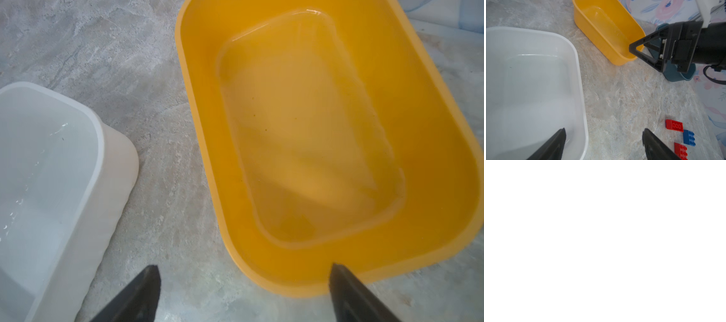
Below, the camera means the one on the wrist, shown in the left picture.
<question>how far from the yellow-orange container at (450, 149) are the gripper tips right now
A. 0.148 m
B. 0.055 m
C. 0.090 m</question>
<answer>A</answer>
